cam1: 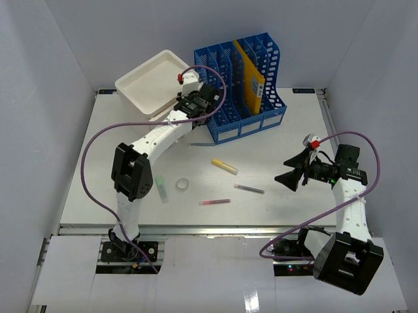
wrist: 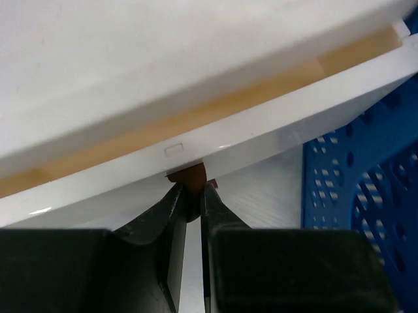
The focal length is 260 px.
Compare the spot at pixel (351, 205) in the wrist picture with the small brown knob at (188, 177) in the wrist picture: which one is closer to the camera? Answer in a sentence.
Of the spot at pixel (351, 205) in the wrist picture and the small brown knob at (188, 177) in the wrist picture, nearest the camera position is the small brown knob at (188, 177) in the wrist picture.
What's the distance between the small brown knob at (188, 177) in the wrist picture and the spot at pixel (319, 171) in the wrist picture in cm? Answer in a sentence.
The real-world distance between the small brown knob at (188, 177) in the wrist picture and the spot at pixel (319, 171) in the wrist picture is approximately 17.8 centimeters.
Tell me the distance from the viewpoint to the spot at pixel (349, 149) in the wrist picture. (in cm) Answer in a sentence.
The distance from the camera to the spot at pixel (349, 149) in the wrist picture is 20.2 centimeters.
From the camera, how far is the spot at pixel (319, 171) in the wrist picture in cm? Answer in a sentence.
Relative to the camera, the spot at pixel (319, 171) in the wrist picture sits at a depth of 26.8 centimeters.
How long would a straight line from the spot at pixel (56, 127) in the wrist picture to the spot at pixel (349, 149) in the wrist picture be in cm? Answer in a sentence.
distance from the spot at pixel (56, 127) in the wrist picture to the spot at pixel (349, 149) in the wrist picture is roughly 20.3 centimeters
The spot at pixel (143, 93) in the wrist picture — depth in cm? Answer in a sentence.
Relative to the camera, the spot at pixel (143, 93) in the wrist picture sits at a depth of 10.7 centimeters.
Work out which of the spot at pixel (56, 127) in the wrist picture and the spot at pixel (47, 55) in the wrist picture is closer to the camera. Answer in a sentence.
In the comparison between the spot at pixel (56, 127) in the wrist picture and the spot at pixel (47, 55) in the wrist picture, the closer to the camera is the spot at pixel (56, 127) in the wrist picture.
